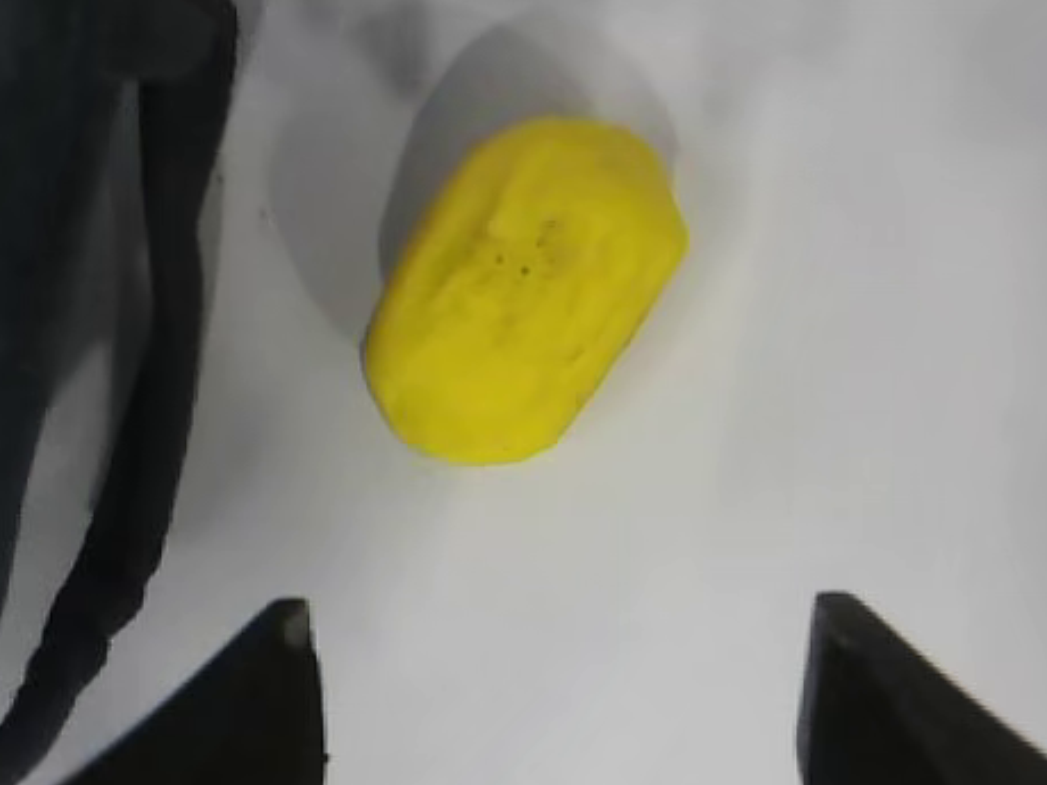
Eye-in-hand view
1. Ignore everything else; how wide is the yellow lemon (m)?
Approximately 0.040m.
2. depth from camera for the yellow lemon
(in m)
Approximately 0.185m.
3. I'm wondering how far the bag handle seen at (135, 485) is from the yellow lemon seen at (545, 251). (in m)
Approximately 0.109m.
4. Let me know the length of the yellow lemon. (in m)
Approximately 0.066m.
